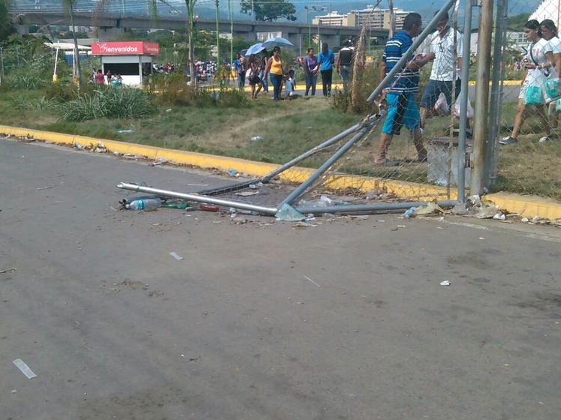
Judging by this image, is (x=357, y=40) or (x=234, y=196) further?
(x=357, y=40)

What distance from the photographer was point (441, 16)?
22.3 feet

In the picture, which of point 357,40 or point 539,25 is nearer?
point 539,25

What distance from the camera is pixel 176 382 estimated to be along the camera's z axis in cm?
358

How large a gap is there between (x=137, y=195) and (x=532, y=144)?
529cm

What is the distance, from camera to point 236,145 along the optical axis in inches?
450

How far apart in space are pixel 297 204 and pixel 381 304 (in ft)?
9.06

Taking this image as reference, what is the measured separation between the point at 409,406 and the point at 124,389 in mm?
1439

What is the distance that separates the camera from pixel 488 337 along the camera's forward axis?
4.07 meters

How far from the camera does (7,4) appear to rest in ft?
93.5

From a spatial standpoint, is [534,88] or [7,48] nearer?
[534,88]

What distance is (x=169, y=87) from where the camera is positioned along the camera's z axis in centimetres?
1676

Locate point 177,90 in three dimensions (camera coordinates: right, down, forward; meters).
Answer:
(-2.52, -2.93, 16.61)

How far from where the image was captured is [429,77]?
8903 mm

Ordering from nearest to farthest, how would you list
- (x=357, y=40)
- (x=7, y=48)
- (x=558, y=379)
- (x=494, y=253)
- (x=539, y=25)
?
1. (x=558, y=379)
2. (x=494, y=253)
3. (x=539, y=25)
4. (x=357, y=40)
5. (x=7, y=48)

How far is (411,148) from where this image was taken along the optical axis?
9417 millimetres

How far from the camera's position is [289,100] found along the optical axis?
17451mm

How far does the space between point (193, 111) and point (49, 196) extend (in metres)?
7.76

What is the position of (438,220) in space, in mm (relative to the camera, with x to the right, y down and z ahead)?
(1530, 105, 6712)

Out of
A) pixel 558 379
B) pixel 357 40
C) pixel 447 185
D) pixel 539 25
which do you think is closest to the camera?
pixel 558 379

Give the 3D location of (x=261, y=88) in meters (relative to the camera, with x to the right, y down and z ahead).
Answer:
(-0.60, -3.82, 21.48)

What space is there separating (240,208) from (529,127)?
5.13 metres

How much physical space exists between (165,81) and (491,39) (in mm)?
11637
